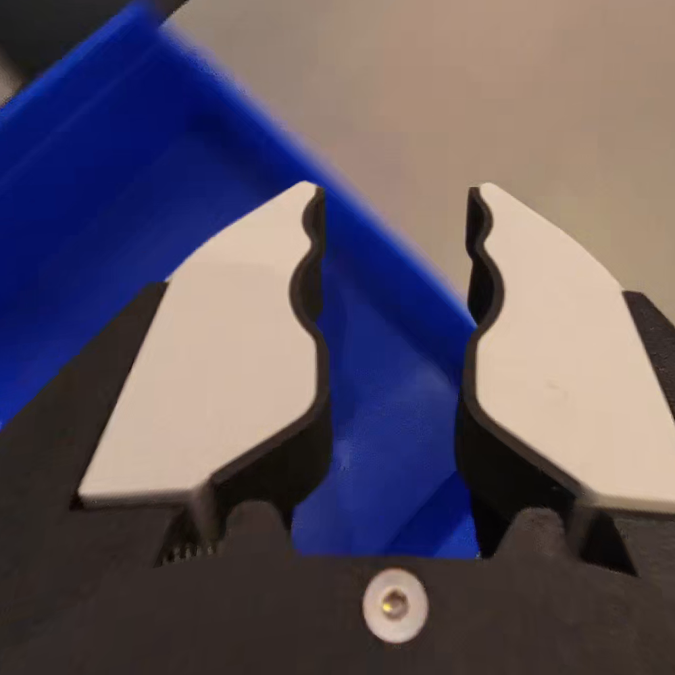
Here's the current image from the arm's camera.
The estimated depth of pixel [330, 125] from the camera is 32.6 cm.
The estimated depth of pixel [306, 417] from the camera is 7.6 cm.
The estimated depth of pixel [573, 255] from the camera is 9.7 cm.
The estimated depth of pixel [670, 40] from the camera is 29.9 cm.
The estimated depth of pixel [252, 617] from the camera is 5.6 cm.
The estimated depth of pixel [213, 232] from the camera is 33.7 cm.
